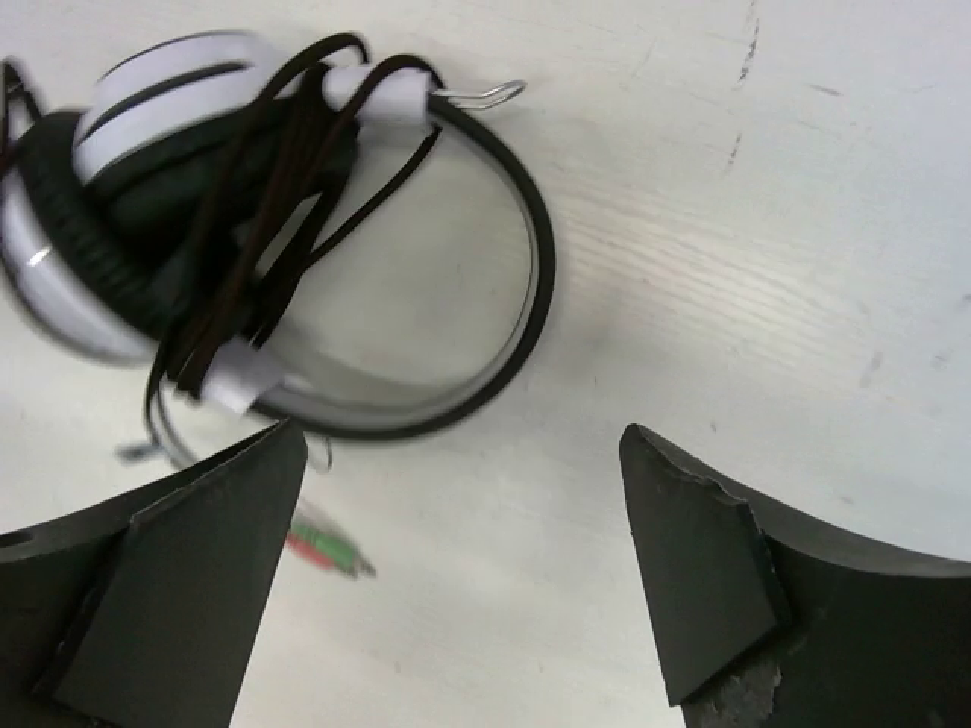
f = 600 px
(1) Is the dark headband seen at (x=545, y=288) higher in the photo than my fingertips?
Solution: Yes.
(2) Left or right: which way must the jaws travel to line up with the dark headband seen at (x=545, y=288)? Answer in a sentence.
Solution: That's right.
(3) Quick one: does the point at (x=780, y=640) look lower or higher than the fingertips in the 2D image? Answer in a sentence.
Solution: In the 2D image, the point at (x=780, y=640) appears lower than the fingertips.
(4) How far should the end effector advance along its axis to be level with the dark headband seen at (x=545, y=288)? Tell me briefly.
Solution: Around 105 millimeters to go.
